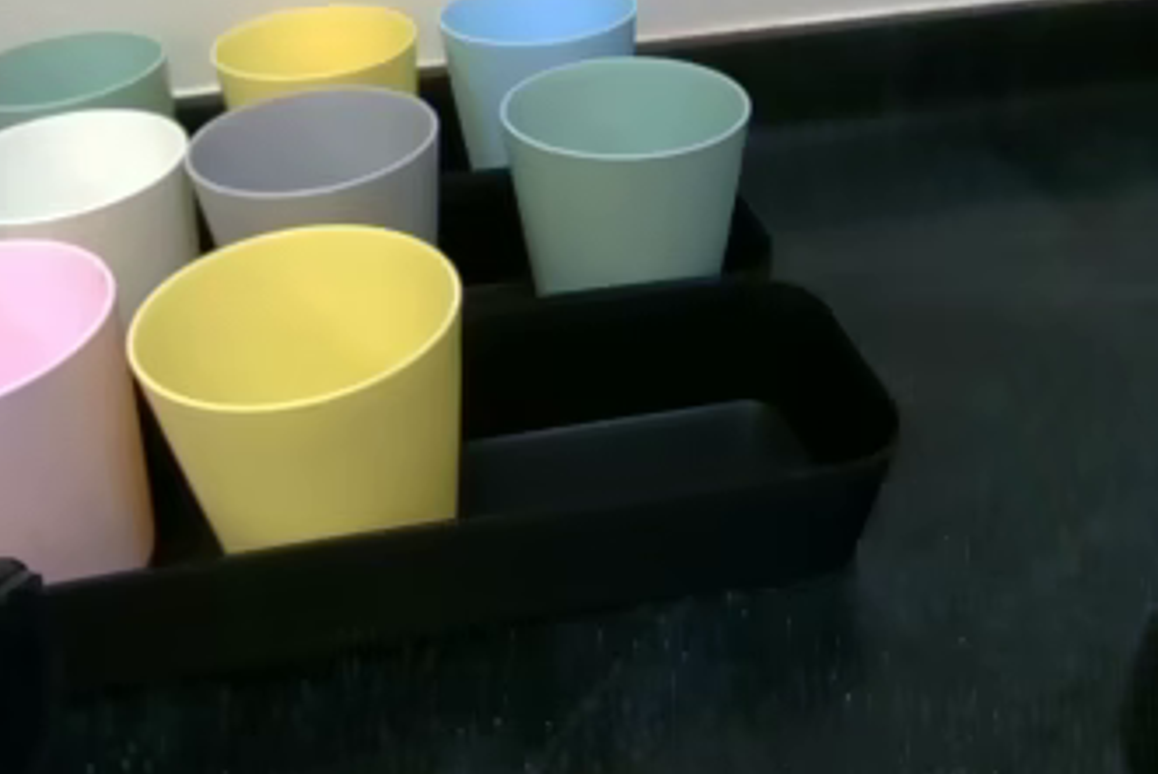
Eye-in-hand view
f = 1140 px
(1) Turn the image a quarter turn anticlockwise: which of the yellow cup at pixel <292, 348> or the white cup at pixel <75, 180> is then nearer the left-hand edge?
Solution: the white cup
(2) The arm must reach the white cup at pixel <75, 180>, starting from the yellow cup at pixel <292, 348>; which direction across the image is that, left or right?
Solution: left
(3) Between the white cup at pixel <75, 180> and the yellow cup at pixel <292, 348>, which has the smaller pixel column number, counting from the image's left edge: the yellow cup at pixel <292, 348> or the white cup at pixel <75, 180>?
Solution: the white cup
